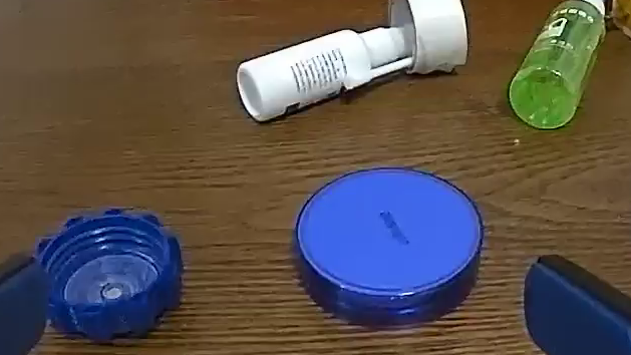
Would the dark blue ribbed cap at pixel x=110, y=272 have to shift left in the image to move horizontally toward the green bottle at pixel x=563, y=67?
no
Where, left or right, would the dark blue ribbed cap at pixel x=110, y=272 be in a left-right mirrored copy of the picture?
right
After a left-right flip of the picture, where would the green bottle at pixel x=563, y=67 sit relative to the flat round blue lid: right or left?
left
